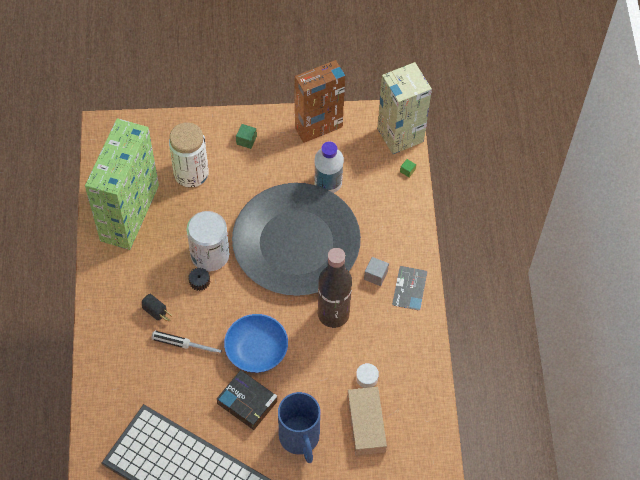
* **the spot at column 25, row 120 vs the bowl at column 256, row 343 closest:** the bowl at column 256, row 343
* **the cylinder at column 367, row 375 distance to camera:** 2.41 meters
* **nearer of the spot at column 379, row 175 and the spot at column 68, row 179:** the spot at column 379, row 175
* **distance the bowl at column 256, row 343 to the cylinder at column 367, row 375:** 0.22 meters
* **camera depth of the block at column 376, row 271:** 2.50 meters
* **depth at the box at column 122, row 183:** 2.38 meters
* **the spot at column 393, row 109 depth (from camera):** 2.55 meters
